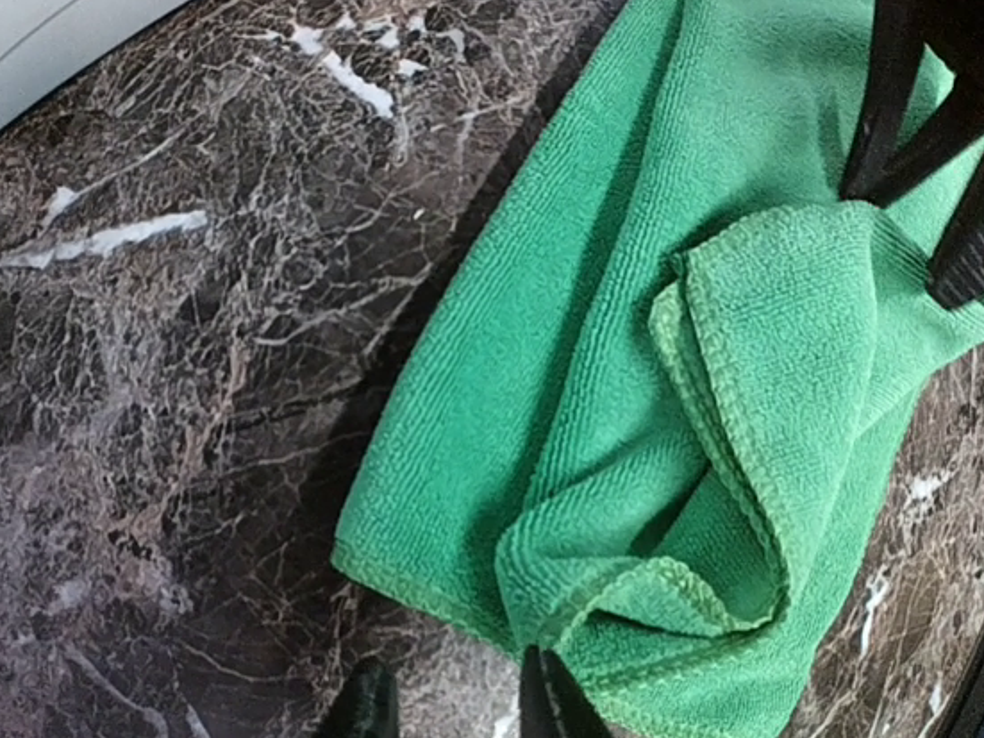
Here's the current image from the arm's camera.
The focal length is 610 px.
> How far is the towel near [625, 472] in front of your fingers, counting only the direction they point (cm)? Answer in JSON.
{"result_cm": 4.1}
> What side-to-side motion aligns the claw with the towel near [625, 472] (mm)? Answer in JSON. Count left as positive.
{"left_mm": -35}
